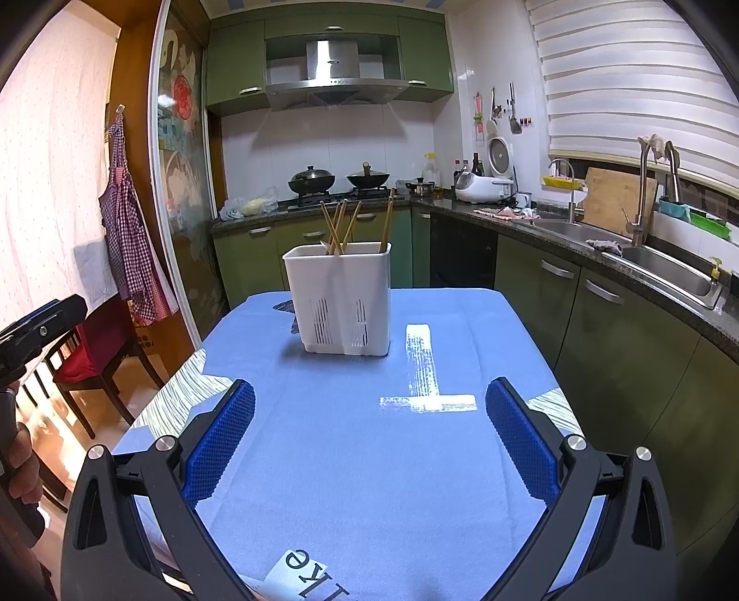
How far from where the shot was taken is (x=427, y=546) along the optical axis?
170mm

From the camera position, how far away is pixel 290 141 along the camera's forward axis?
6.156ft

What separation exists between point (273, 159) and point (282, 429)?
2134 millimetres

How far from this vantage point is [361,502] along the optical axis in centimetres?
21.6

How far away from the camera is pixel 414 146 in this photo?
2103 millimetres

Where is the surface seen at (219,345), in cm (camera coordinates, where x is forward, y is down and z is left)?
(48.0, 7.5, 27.7)

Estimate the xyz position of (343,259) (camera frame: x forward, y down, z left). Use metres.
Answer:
(0.358, -0.058, 0.030)

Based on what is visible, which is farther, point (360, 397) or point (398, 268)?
point (398, 268)

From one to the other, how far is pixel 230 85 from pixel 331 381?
1.980m

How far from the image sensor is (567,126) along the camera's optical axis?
3.237 ft

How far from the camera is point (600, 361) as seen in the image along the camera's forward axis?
1.879ft

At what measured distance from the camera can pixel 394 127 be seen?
2003mm

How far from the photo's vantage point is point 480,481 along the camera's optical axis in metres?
0.222

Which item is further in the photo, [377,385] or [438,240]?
[438,240]

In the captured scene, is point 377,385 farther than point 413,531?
Yes

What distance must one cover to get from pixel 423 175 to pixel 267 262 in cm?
144.5

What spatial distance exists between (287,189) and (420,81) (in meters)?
1.307
